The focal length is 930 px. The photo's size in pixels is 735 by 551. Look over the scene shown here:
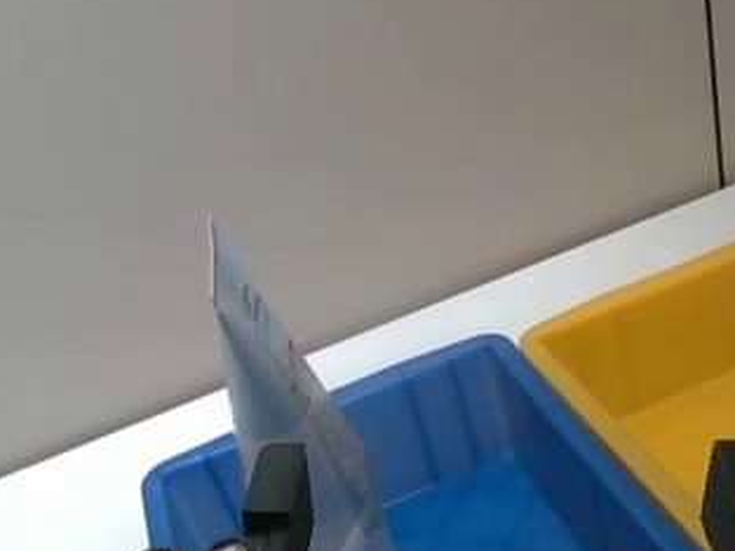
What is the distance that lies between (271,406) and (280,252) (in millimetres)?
268

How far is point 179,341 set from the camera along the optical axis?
0.555 meters

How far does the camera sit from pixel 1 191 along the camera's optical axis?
482 mm

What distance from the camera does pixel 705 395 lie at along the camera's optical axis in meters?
0.449

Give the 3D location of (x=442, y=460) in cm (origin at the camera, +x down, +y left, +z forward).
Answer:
(8.7, -3.5, 42.7)

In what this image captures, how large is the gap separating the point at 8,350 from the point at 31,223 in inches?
2.92

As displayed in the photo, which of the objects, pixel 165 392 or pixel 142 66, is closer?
pixel 142 66

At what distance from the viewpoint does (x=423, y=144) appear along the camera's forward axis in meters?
0.559

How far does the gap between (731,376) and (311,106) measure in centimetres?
26.8

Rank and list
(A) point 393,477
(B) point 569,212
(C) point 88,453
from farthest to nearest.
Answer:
(B) point 569,212 → (C) point 88,453 → (A) point 393,477

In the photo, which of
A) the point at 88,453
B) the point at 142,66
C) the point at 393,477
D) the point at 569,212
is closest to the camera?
the point at 393,477

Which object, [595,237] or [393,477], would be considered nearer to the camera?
[393,477]

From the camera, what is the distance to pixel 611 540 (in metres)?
0.330

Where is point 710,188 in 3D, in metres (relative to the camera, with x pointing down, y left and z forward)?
(-0.065, -0.253, 0.667)

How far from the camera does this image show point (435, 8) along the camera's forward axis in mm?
526

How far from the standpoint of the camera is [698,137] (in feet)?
2.094

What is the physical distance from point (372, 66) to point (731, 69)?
0.262 meters

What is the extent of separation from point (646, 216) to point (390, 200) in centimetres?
20.6

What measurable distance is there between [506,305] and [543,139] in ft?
0.359

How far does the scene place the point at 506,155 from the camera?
58.6cm

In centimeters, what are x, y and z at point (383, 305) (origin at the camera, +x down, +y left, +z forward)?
(2.0, -1.2, 59.9)

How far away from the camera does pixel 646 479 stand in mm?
314

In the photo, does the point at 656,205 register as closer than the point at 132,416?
No
